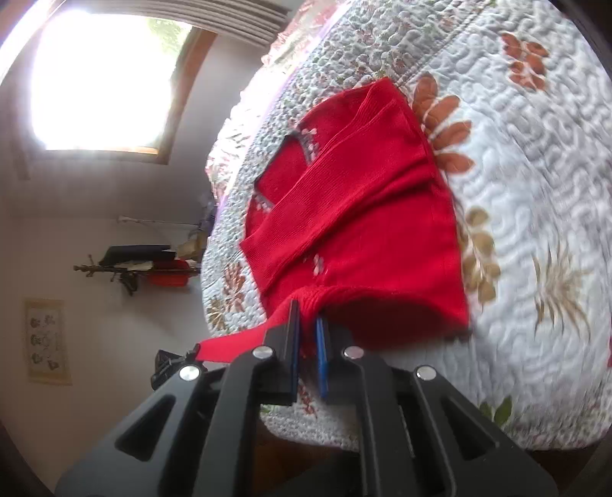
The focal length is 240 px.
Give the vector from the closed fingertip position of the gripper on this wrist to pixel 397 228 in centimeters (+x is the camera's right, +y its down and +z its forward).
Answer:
(10.3, -6.2, 12.6)

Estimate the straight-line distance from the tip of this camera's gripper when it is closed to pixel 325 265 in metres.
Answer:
0.227

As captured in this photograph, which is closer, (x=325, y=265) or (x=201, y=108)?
(x=325, y=265)

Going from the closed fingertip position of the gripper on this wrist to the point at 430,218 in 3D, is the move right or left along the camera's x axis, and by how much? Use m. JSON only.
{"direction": "right", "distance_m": 0.131}

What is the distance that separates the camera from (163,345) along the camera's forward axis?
182.2 cm

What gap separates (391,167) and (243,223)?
42.7 cm

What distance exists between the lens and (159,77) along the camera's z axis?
1164 mm

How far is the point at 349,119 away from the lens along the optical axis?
28.8cm

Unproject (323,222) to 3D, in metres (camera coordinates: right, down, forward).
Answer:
(0.023, -0.041, 0.347)

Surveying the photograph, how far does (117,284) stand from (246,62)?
2.303 m

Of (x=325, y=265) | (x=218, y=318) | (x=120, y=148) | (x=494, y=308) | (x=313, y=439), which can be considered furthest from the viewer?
(x=120, y=148)

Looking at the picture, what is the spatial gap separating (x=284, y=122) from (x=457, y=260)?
0.354 meters

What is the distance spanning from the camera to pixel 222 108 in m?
1.627

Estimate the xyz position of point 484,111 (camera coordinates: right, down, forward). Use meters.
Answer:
(0.187, -0.146, 0.160)

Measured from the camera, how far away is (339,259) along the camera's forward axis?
330mm

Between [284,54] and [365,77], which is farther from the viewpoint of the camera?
[284,54]

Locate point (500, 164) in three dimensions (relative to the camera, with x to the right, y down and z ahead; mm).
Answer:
(189, -83, 160)

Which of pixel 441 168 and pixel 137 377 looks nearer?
pixel 441 168

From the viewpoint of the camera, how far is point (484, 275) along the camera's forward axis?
0.176m

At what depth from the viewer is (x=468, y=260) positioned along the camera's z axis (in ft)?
0.626

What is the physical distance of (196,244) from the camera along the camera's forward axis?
2442 mm

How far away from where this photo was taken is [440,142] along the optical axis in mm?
209

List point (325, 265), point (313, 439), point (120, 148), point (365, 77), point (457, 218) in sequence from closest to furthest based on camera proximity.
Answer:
point (457, 218), point (365, 77), point (325, 265), point (313, 439), point (120, 148)

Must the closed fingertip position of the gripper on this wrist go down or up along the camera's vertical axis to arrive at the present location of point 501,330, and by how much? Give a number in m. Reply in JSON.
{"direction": "down", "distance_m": 0.041}

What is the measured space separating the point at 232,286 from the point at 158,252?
5.181ft

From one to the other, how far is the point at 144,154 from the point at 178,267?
3.852ft

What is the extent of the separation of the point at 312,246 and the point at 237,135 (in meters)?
1.140
